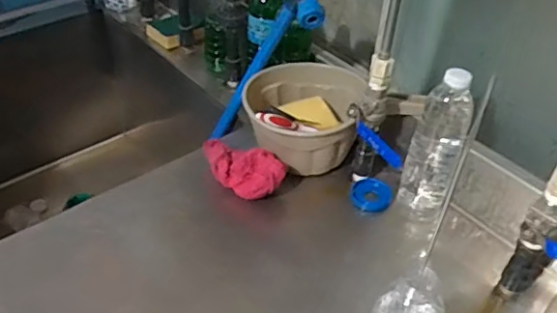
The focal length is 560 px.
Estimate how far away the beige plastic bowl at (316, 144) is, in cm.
82.8
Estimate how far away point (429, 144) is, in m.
0.698
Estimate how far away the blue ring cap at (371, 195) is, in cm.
79.6
